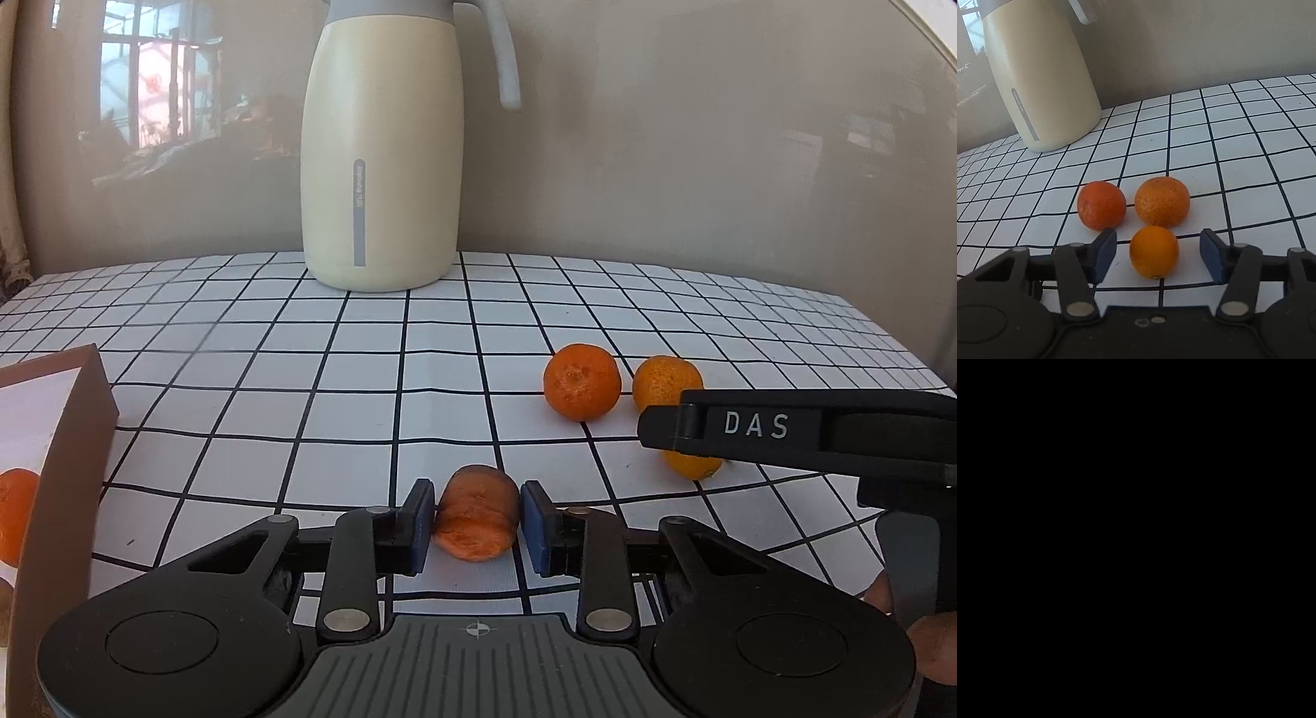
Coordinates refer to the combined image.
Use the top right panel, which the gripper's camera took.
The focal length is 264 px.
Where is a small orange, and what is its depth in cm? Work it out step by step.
Location: (1153, 251)
Edges: (1154, 225), (1154, 279)
Apparent size = 279 - 225 = 54 px
True size ≈ 3.2 cm
Distance from the camera = focal length · true size / apparent size = 264 · 3.2 / 54 = 15.6 cm
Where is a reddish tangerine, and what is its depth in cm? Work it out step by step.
Location: (1101, 204)
Edges: (1077, 212), (1125, 199)
Apparent size = √((1125 - 1077)² + (212 - 199)²) = 50 px
True size ≈ 3.8 cm
Distance from the camera = focal length · true size / apparent size = 264 · 3.8 / 50 = 20.1 cm
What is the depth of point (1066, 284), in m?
0.07
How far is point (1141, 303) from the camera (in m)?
0.14
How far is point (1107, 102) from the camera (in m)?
0.44
